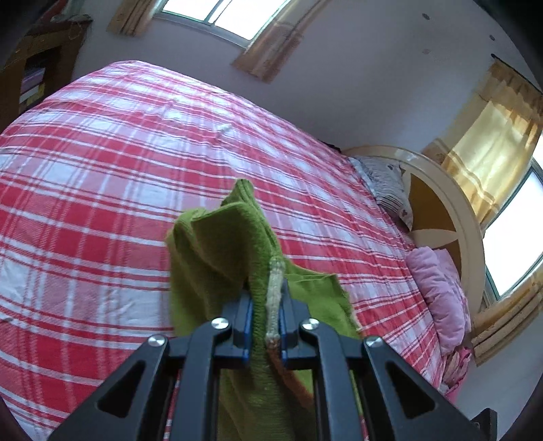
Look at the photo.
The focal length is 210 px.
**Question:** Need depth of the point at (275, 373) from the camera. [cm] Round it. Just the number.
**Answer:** 9

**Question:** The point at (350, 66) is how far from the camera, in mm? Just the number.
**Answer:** 1483

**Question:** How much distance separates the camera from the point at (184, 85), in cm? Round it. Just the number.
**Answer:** 66

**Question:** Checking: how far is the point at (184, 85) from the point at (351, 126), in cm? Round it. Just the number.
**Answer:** 185

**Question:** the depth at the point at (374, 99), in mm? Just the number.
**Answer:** 1643

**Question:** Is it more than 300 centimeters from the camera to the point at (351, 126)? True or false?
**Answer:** False

